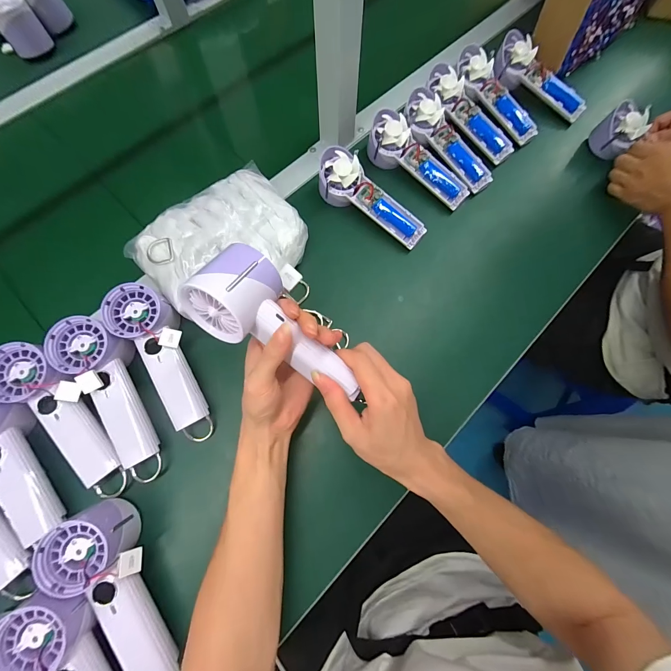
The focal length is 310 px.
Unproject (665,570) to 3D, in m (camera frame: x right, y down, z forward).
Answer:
(0.436, 0.310, 0.414)

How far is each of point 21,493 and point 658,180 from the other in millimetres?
872

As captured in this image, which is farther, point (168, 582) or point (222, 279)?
point (168, 582)

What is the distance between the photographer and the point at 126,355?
1.219 ft

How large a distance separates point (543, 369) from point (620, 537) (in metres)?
0.33

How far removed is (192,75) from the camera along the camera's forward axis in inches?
27.92

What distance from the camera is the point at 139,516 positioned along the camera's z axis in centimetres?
34.1

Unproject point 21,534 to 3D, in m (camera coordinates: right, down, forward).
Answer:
(-0.319, 0.203, 0.319)

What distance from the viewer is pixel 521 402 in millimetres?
950

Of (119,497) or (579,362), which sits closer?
(119,497)

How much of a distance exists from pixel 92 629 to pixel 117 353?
0.861ft

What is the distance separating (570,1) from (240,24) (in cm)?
62.9

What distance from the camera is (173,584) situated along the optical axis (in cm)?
34.0

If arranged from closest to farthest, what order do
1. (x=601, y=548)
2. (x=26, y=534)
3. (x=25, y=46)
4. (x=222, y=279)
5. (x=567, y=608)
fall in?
(x=222, y=279) → (x=567, y=608) → (x=26, y=534) → (x=601, y=548) → (x=25, y=46)

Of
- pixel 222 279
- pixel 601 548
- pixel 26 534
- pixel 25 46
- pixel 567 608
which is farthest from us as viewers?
pixel 25 46

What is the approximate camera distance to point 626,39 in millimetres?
585

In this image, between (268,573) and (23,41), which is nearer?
(268,573)

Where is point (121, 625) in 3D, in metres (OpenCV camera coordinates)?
(-0.195, 0.265, 0.286)

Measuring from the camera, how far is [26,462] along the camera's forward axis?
0.33 meters

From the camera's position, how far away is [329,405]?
27.1 cm

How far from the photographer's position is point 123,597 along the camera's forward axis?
29.0cm

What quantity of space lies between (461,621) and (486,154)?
638 mm

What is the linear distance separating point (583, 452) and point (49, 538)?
0.79 m
